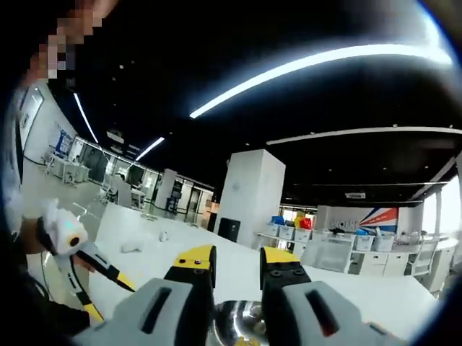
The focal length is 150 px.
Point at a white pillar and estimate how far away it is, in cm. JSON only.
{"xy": [253, 189], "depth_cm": 317.3}
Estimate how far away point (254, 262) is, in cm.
87.4
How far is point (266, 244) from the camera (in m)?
2.981
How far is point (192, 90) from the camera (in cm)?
231.5
